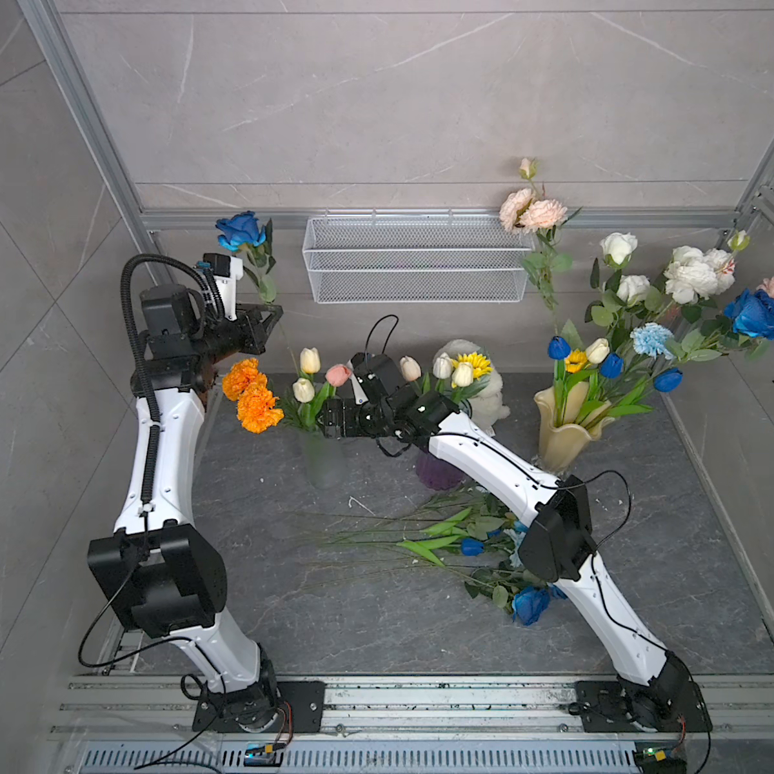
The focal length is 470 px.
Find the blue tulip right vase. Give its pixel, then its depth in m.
(669, 380), 0.751 m
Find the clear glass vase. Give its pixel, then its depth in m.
(327, 460), 1.044 m
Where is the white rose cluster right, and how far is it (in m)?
(693, 273), 0.730 m
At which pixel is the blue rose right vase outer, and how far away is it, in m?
(753, 313), 0.610 m
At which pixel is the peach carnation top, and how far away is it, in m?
(519, 209), 0.822 m
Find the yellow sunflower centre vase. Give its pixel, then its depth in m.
(482, 366), 0.851 m
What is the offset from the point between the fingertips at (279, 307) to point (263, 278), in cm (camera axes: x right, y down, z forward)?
-1.3, -3.6, -4.3
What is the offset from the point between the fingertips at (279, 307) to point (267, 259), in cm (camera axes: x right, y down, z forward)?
-0.5, -6.3, -5.2
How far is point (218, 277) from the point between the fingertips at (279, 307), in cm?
12.8
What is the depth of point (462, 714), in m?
0.748
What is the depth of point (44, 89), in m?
0.726
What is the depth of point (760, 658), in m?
0.804
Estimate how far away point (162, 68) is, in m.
0.758
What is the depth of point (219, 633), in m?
0.553
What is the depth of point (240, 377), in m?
0.744
